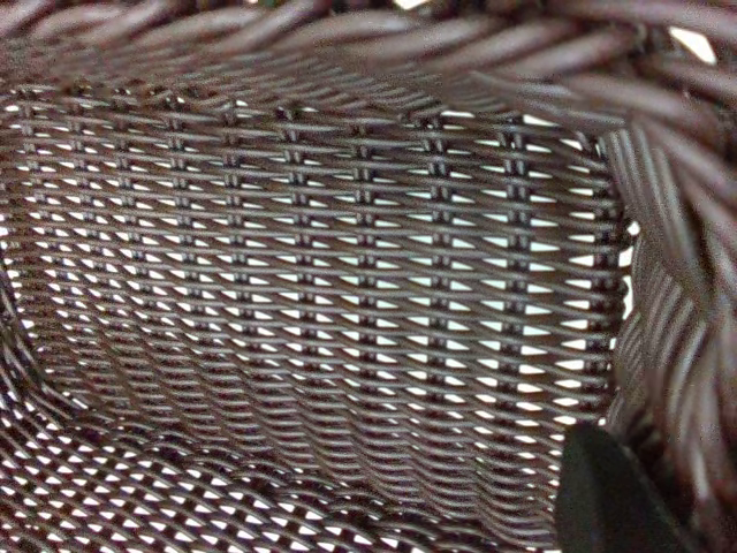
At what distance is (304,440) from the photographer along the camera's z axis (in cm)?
23.9
